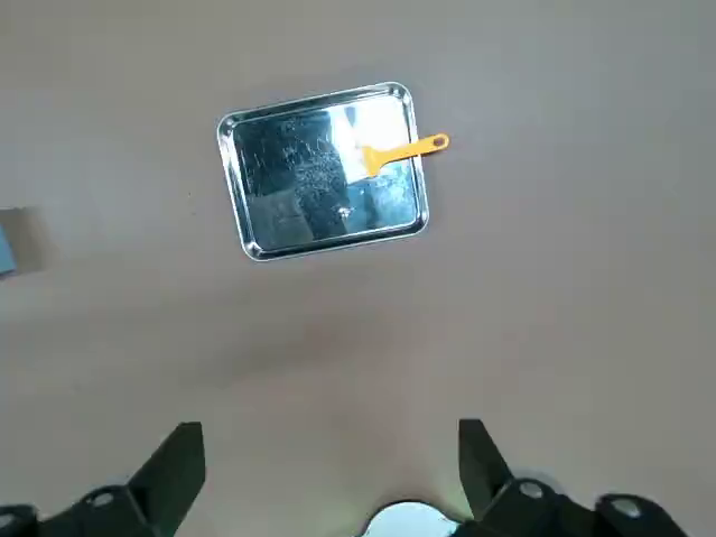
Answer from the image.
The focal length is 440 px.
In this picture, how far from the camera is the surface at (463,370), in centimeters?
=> 65.6 centimeters.
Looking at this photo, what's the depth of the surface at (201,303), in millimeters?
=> 649 millimeters.
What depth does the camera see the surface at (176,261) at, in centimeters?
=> 63.8 centimeters.
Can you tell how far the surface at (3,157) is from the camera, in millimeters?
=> 617 millimeters.
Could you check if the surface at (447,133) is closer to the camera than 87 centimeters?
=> Yes.
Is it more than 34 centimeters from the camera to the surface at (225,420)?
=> Yes.
